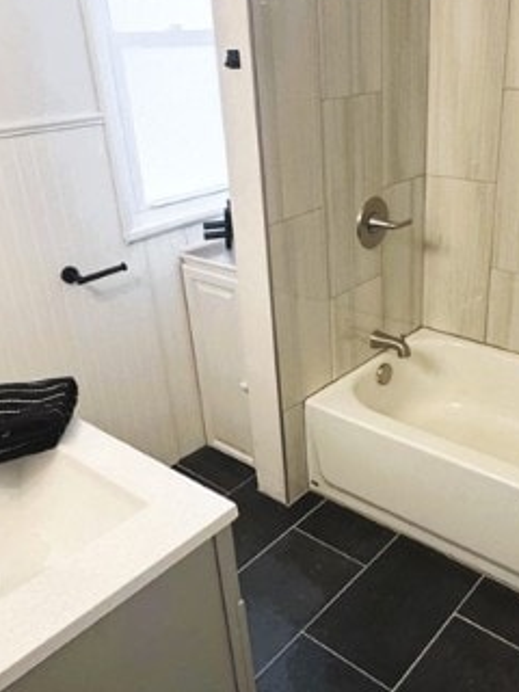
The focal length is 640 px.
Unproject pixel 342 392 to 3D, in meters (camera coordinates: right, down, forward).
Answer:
(0.31, 0.16, 2.22)

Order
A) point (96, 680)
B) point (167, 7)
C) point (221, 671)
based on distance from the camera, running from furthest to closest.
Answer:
1. point (167, 7)
2. point (221, 671)
3. point (96, 680)

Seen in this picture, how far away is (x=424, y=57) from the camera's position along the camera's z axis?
87.2 inches

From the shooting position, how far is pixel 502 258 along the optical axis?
2.28 m

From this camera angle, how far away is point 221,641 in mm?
1058

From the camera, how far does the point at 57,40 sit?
6.35ft

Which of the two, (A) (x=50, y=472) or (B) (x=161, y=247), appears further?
(B) (x=161, y=247)

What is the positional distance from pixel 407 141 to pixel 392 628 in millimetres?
1616

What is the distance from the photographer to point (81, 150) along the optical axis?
6.73 feet

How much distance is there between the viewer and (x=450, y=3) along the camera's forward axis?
2108mm

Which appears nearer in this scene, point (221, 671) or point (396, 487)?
point (221, 671)

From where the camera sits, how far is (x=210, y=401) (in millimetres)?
2579

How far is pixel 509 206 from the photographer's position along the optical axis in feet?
7.23

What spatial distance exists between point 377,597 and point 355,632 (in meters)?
0.14

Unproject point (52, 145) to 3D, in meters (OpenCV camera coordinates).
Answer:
(-0.59, -0.59, 1.99)

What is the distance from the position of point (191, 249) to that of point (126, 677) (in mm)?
1704

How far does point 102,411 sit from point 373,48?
1.51m

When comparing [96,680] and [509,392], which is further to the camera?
[509,392]

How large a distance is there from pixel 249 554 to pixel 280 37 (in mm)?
1558

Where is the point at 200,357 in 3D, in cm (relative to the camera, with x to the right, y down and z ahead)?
(-21, 5, 252)

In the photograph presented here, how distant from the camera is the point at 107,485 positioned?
112cm

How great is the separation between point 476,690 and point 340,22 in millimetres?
1884

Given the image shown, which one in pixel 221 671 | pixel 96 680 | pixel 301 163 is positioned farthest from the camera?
pixel 301 163
